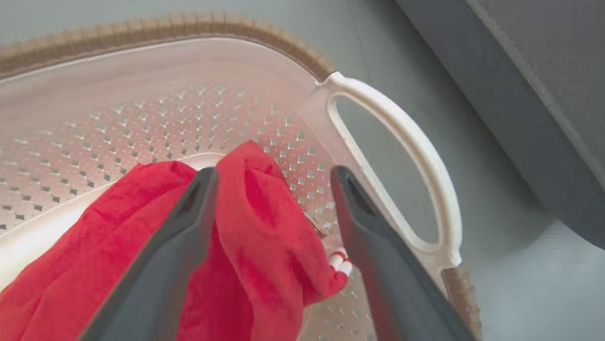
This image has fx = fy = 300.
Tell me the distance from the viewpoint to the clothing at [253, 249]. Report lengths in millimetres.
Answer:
That's 150 millimetres.
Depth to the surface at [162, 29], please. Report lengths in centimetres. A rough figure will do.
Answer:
Roughly 14 centimetres.
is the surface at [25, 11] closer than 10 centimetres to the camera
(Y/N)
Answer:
N.
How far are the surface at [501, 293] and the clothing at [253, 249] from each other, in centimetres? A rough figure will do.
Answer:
About 34 centimetres.
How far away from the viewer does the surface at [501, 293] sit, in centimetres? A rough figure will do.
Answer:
36 centimetres, roughly.
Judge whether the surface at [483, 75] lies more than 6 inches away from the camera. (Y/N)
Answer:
Y.
